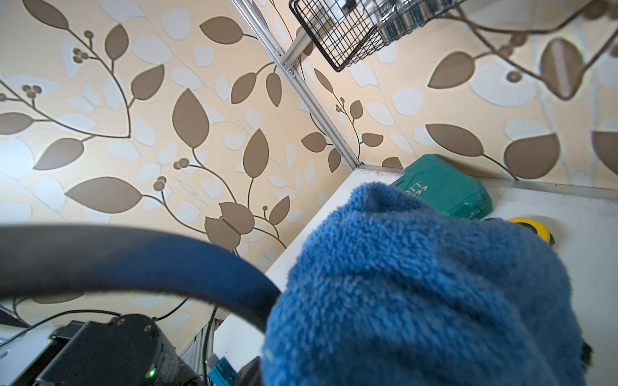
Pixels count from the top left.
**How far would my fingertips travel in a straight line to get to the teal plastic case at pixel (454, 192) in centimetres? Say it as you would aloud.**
thirty-eight centimetres

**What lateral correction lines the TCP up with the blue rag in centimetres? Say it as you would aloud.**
one centimetre right

